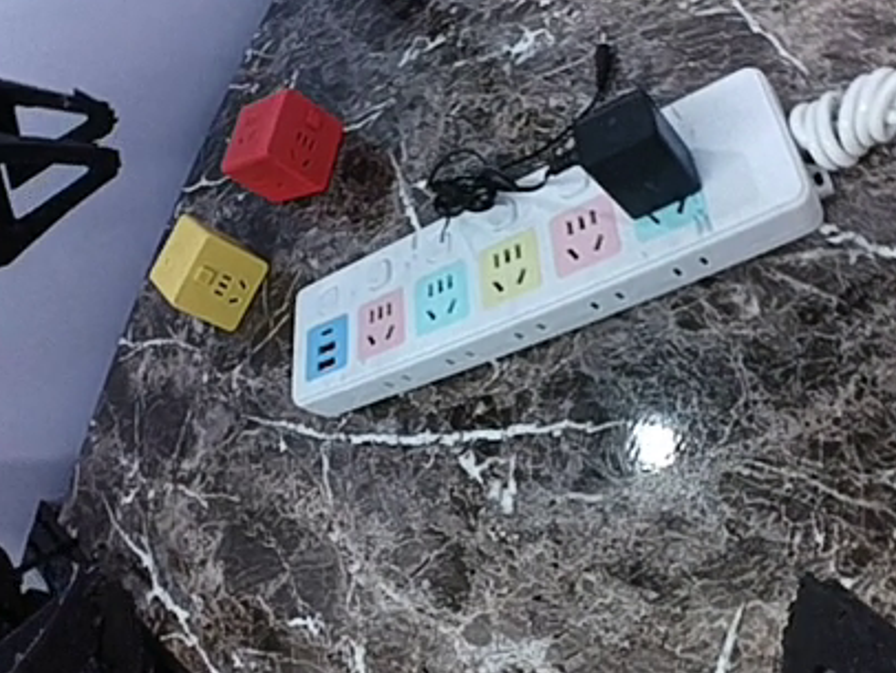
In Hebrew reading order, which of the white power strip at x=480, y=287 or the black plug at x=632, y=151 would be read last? The white power strip
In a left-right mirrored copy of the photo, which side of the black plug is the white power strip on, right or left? Right
